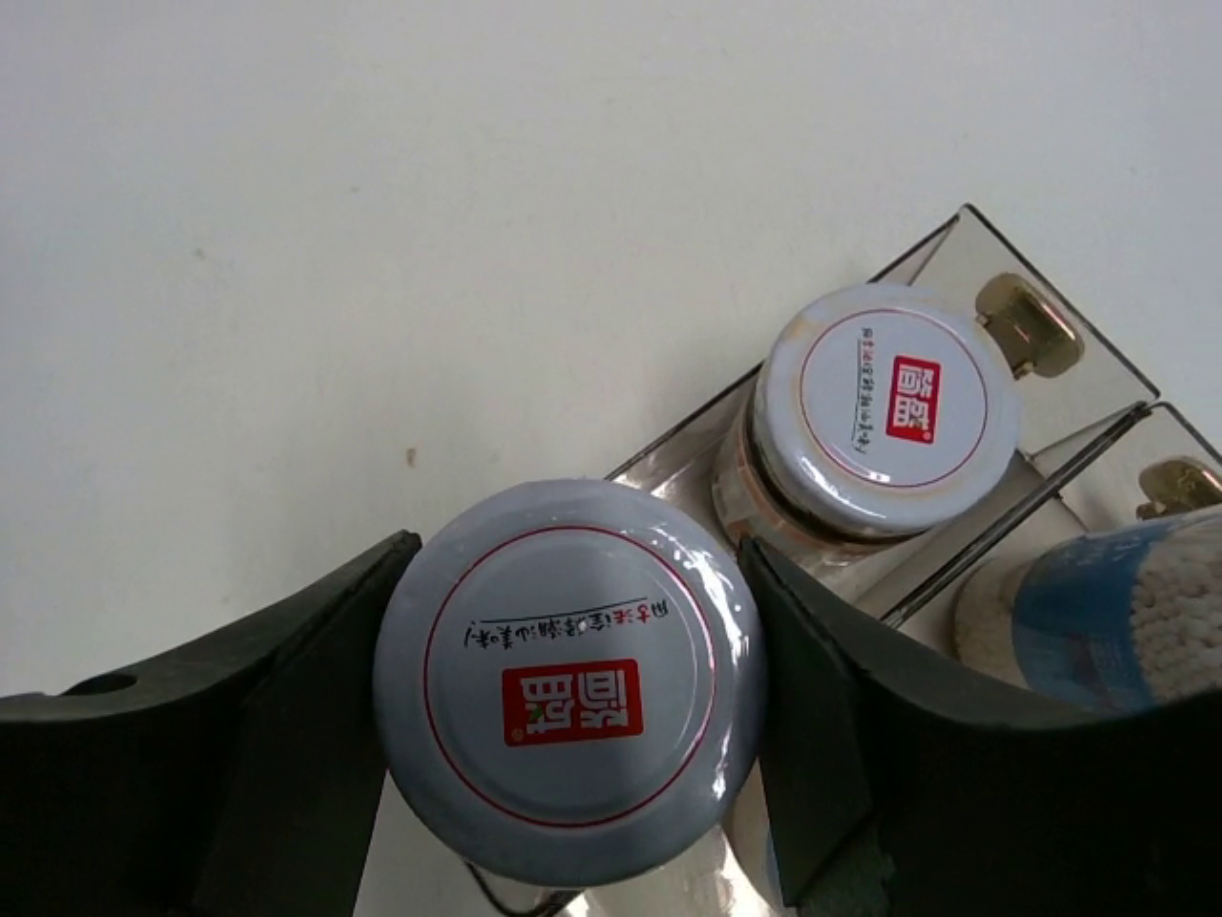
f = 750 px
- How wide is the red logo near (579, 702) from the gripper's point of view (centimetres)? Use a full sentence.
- The red logo near (579, 702) has a width of 1.1 centimetres.
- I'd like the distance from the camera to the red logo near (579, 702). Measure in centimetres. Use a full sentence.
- Along the camera's viewing axis, the red logo near (579, 702) is 10.8 centimetres out.
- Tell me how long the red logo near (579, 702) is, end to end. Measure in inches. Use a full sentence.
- Taking its longest dimension, the red logo near (579, 702) measures about 0.8 inches.
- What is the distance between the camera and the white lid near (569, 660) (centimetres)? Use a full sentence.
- The white lid near (569, 660) sits 11.0 centimetres from the camera.
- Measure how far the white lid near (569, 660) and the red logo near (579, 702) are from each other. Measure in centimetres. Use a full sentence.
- distance from the white lid near (569, 660) to the red logo near (579, 702) is roughly 0.6 centimetres
